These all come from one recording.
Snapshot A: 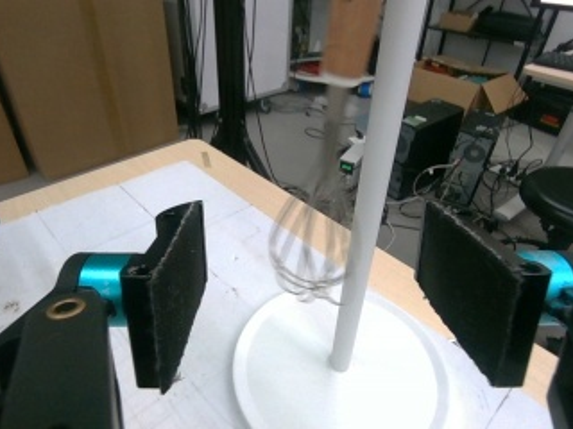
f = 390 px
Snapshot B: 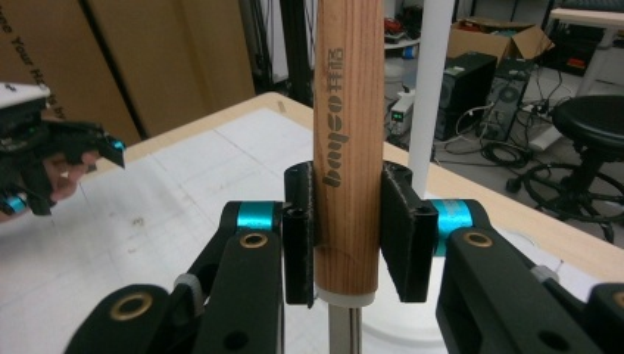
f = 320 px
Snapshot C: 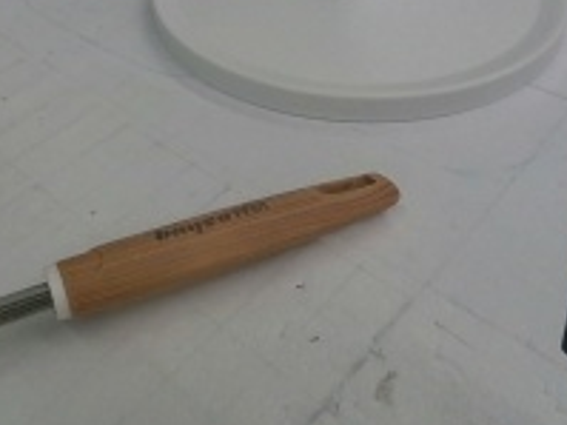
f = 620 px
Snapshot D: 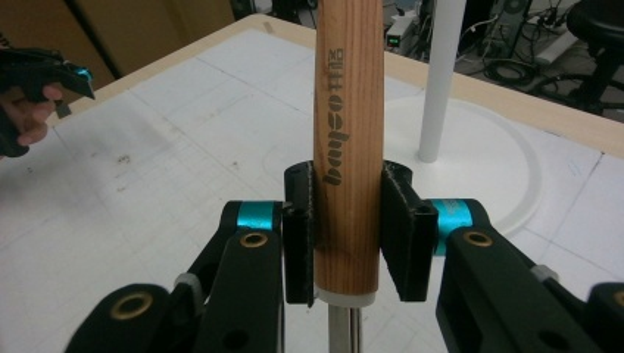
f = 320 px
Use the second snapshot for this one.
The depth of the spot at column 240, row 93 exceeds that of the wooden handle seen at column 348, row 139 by 2.04 metres.
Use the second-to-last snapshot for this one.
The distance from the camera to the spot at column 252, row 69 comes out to 0.26 metres.
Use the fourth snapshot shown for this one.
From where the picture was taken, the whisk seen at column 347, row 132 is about 0.09 metres away.
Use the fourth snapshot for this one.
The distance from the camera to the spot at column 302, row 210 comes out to 0.08 metres.
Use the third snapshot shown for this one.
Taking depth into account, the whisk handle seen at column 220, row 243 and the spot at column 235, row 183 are 0.05 metres apart.
